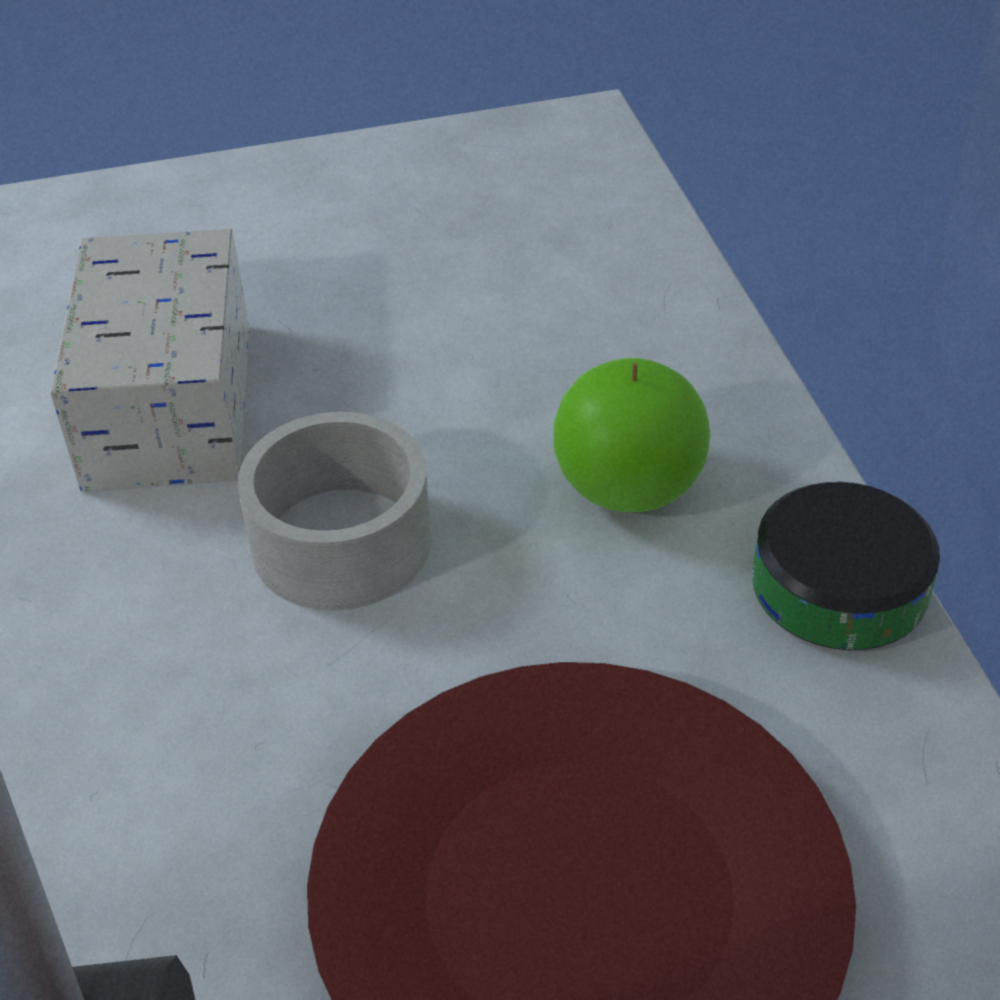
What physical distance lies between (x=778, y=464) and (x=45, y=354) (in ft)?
1.393

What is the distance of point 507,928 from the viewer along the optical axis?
1.979ft

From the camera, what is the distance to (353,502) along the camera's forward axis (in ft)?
2.568

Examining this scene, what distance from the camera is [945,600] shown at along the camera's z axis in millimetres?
1400

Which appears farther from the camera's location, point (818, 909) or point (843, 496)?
point (843, 496)

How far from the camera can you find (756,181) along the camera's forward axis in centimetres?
259.6

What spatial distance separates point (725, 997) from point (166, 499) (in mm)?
386

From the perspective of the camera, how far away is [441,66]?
2.901 m

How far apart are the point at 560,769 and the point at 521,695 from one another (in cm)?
3.8

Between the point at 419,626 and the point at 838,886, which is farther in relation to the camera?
the point at 419,626

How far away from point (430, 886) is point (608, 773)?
0.306 ft

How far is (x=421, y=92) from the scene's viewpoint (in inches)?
111.54

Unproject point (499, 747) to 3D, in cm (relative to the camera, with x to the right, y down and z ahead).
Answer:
(0.0, 10.9, 66.0)

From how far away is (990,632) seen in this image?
132.5 centimetres

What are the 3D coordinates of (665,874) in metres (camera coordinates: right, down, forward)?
(0.068, 0.154, 0.619)

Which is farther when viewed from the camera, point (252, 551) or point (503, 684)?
point (252, 551)

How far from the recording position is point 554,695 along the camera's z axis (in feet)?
2.210
